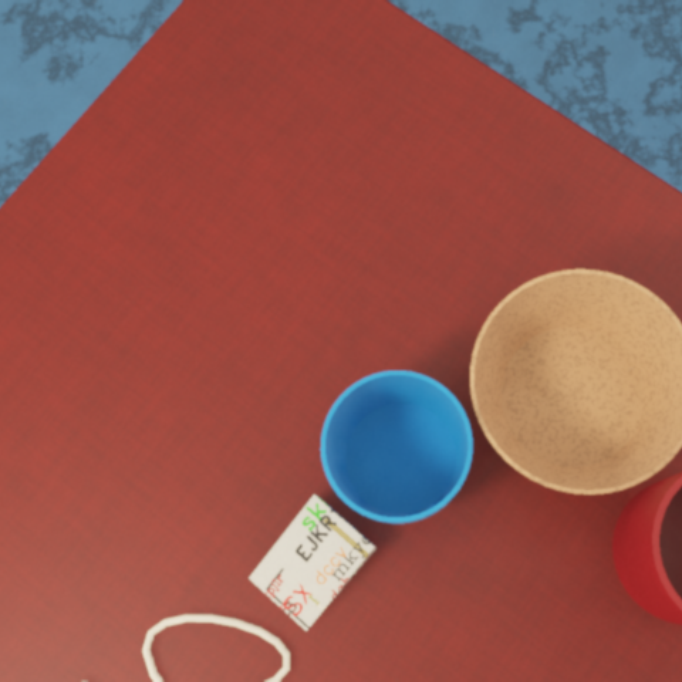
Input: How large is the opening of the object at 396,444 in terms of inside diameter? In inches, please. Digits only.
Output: 2.7
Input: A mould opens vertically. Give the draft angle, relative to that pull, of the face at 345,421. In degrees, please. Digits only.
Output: 6
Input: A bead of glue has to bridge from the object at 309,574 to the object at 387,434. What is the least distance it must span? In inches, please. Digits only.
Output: 0.4
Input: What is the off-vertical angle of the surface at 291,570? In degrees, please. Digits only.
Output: 71
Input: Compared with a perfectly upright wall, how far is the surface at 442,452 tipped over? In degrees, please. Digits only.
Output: 90
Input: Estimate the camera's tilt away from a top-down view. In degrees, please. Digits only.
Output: 15
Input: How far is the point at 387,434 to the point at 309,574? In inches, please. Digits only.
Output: 3.3
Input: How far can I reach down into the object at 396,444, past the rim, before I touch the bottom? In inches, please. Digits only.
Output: 2.1
